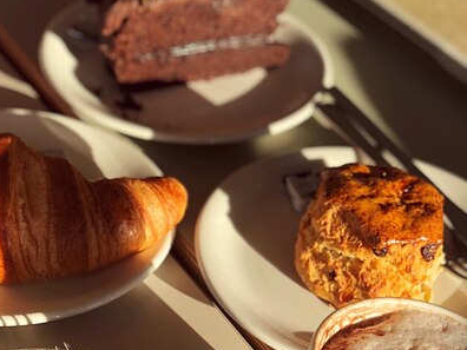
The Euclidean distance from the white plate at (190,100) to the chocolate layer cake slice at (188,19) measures 5.3 centimeters.
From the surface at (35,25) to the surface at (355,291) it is 33.6 centimeters.
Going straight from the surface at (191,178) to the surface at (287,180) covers 6.0 centimeters.
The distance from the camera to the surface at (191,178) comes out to 74.7 centimeters.
